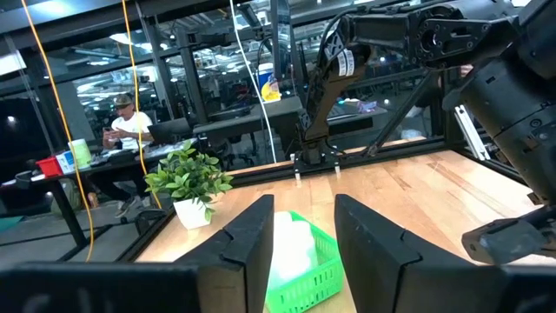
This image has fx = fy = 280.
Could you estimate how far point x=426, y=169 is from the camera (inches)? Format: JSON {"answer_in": 25.4}
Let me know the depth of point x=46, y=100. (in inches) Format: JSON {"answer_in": 136.9}
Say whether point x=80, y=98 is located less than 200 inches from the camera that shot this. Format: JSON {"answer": true}
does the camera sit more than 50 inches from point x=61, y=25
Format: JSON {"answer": true}
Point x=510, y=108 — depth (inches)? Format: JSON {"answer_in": 8.4}
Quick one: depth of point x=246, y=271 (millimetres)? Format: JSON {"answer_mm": 63}
